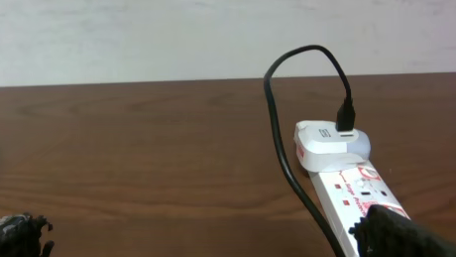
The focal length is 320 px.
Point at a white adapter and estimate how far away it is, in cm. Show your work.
Pixel: (332, 151)
Endpoints: (321, 204), (379, 175)
Size in the image = sqrt((379 - 321)**2 + (204 - 175)**2) = 65 px
Physical size ~ 6.8 cm
Depth = focal length * physical size / size in the image = 320 * 6.8 / 65 = 33.5 cm
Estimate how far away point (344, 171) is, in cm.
33.1
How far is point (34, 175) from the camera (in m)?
0.401
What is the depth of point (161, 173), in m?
0.388
